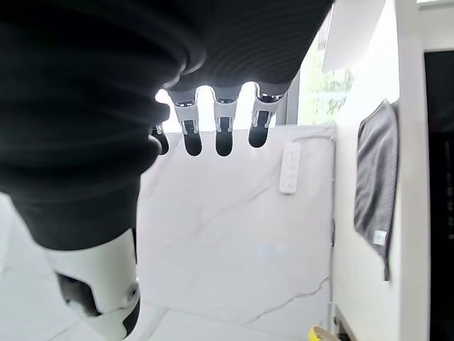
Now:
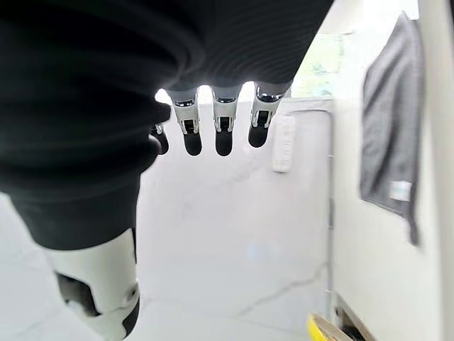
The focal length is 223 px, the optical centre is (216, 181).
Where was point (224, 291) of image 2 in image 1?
[235, 300]
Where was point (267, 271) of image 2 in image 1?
[274, 283]
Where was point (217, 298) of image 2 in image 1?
[229, 306]
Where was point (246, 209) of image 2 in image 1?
[255, 226]
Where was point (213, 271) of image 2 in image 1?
[225, 281]
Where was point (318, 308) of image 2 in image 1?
[321, 317]
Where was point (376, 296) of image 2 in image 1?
[362, 317]
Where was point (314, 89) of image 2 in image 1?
[318, 116]
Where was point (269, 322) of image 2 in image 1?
[276, 329]
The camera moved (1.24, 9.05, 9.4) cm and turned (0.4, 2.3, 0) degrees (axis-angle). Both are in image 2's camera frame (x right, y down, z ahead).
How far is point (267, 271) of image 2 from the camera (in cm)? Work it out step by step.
In image 1: (274, 283)
Lens distortion: small
Corrected for the turn = (274, 283) rotated by (-0.4, -2.3, 0) degrees = (265, 284)
Shift in y = 284 - 271 = 13 px
Pixels from centre = 284 - 181 = 103 px
Depth = (focal length * move down - pixels from centre * move ahead) / shift = (223 * 9.05 - 103 * 9.4) / 13 = (2018.15 - 968.2) / 13 = 1049.95 / 13 = 80.8 cm
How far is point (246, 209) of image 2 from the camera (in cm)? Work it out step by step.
In image 1: (255, 226)
Lens distortion: small
Corrected for the turn = (255, 226) rotated by (-0.4, -2.3, 0) degrees = (246, 227)
Shift in y = 227 - 209 = 18 px
Pixels from centre = 227 - 181 = 46 px
Depth = (focal length * move down - pixels from centre * move ahead) / shift = (223 * 9.05 - 46 * 9.4) / 18 = (2018.15 - 432.4) / 18 = 1585.75 / 18 = 88.1 cm
